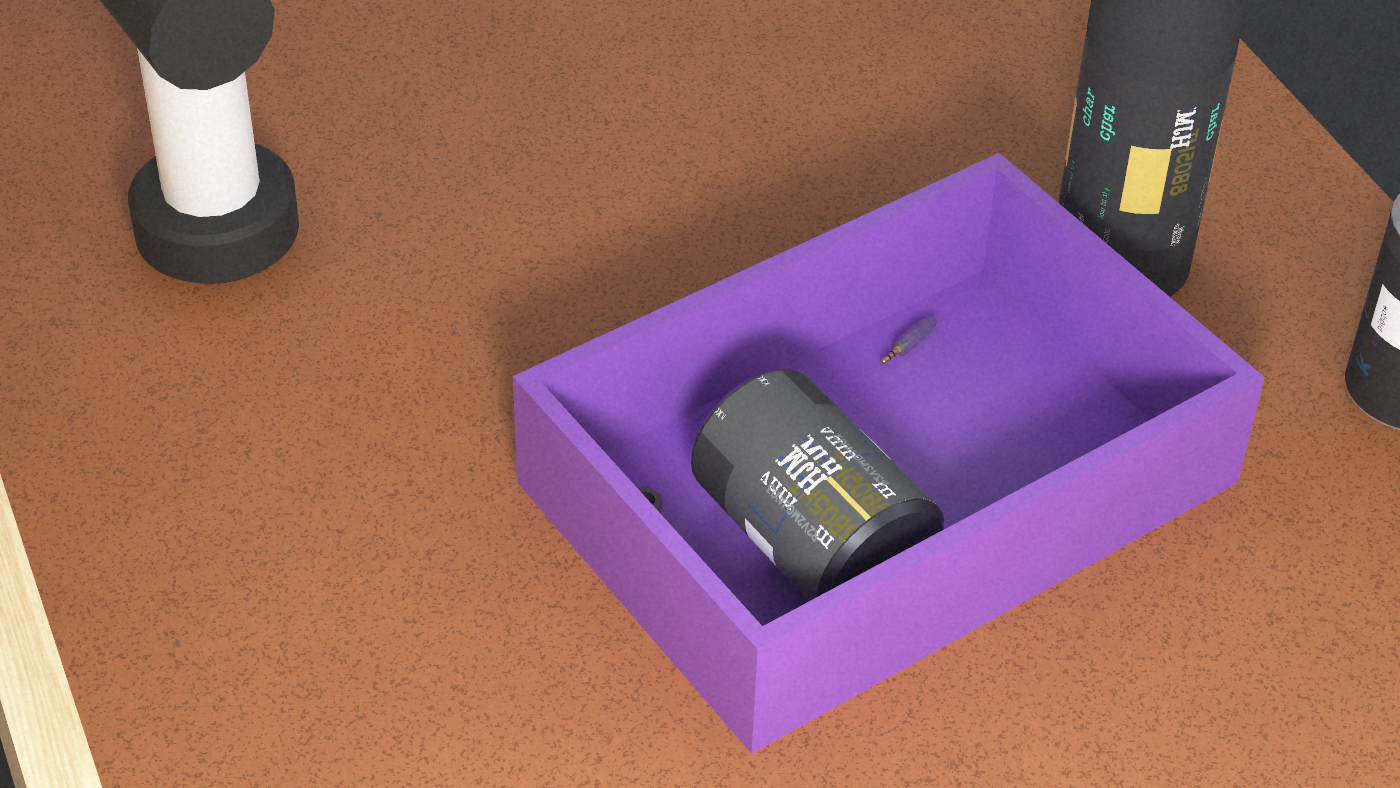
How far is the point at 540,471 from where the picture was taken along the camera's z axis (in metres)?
1.226

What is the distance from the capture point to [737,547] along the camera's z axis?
1.229m

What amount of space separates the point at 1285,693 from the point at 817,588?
225mm

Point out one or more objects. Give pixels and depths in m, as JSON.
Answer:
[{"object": "can", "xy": [808, 482], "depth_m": 1.165}]

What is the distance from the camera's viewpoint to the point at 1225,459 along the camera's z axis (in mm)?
1245

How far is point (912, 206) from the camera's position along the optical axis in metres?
1.298

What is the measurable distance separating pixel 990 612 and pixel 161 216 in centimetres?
48.8

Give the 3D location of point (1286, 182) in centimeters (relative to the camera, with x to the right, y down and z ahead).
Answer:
(33.2, -12.0, 143.4)

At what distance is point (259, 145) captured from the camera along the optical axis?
4.539 feet

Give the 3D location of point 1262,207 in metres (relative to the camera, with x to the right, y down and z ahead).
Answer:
(0.315, -0.104, 1.418)

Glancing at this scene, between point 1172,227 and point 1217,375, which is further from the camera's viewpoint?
point 1172,227

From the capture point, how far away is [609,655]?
118.4 centimetres

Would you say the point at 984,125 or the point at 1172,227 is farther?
the point at 984,125

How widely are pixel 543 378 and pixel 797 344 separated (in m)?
0.165

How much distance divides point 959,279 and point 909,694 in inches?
11.08

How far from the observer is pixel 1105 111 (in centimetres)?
127.9

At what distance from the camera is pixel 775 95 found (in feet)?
4.853
